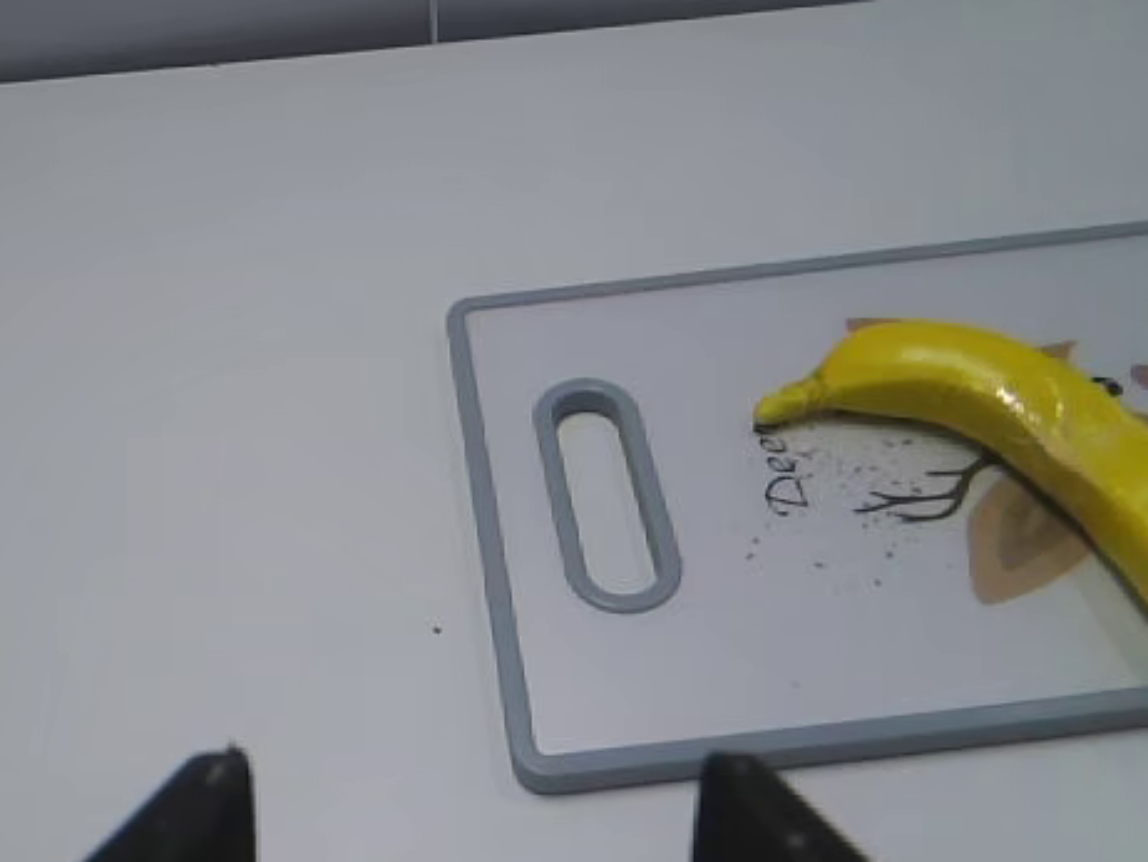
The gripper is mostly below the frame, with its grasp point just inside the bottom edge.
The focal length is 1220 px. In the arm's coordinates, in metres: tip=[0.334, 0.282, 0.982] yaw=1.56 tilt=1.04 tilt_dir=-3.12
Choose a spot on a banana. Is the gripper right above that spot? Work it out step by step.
Banana: at (1000, 393)
Spot straight below the gripper: below the picture
Error right in the picture ≈ 0.175 m
Error up in the picture ≈ 0.251 m
Picture right, in the arm's axes = (cos(yaw), sin(yaw)) = (cos(1.56), sin(1.56)) = (0.011, 1.000)
Picture up, in the arm's axes = (-sin(yaw), cos(yaw)) = (-1.000, 0.011)
Move = error right * picture right + error up * picture up = 0.175 * (0.011, 1.000) + 0.251 * (-1.000, 0.011) = (-0.249, 0.178) m
Goal = tip + move = (0.334, 0.282) + (-0.249, 0.178) = (0.085, 0.460) m
Length of the move = sqrt((-0.249)^2 + 0.178^2) = 0.306 m
Lined up (within 0.02 m)? 0.306 >= 0.02, so no
